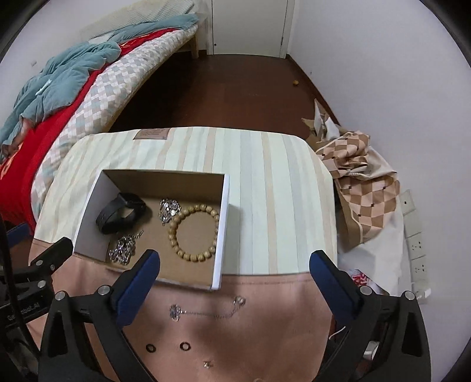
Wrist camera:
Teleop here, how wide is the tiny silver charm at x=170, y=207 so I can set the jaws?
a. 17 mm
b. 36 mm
b
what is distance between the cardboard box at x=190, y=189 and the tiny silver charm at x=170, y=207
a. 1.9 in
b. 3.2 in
a
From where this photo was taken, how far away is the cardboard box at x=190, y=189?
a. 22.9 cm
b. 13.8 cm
a
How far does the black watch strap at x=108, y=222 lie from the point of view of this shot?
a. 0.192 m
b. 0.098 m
a
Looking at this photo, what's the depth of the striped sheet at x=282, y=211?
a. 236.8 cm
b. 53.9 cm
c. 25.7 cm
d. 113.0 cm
c
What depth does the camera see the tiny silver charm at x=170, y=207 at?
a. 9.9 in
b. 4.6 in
a
